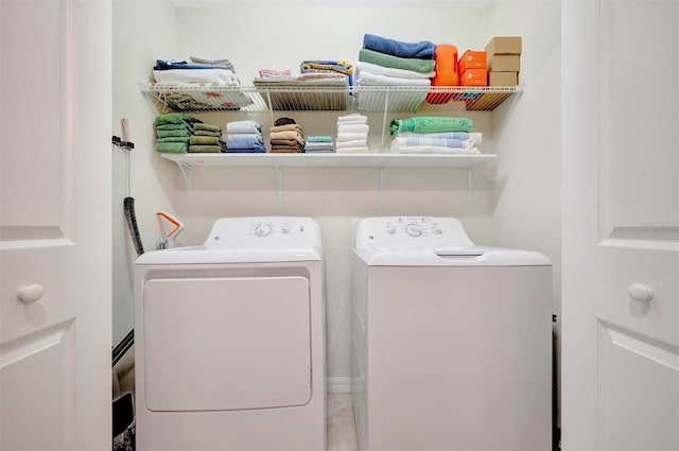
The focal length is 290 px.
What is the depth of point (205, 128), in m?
1.697
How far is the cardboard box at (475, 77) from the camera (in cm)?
168.3
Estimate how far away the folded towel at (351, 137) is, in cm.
173.7
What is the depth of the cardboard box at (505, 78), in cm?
167.0
